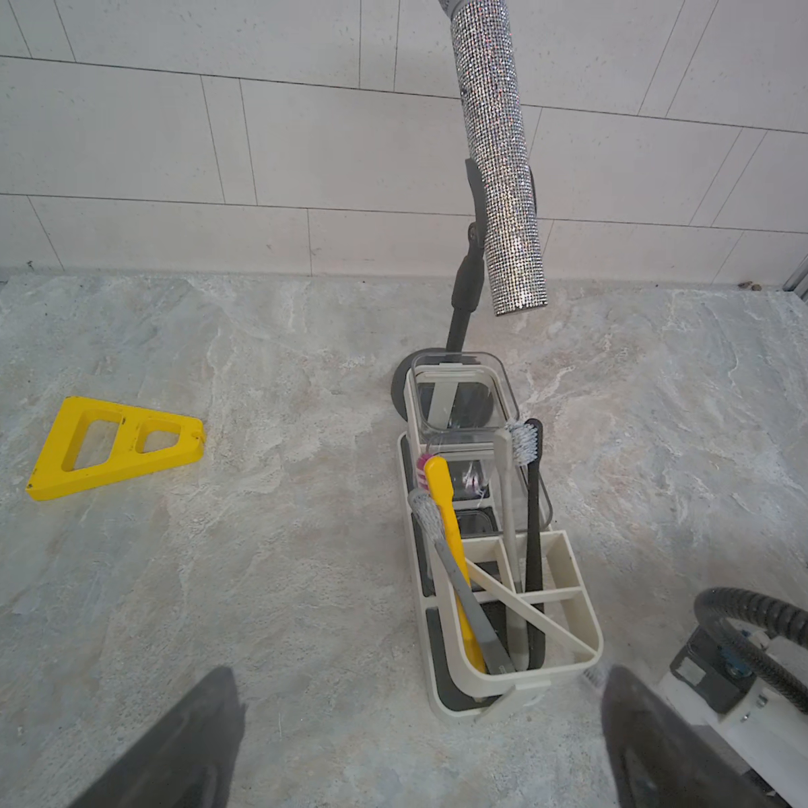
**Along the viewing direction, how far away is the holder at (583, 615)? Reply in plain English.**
Somewhere near 10 in.

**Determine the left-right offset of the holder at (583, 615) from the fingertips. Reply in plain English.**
Roughly 4 in right for the holder at (583, 615).

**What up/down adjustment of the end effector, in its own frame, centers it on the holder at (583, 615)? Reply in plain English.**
Move the gripper 4 in down.

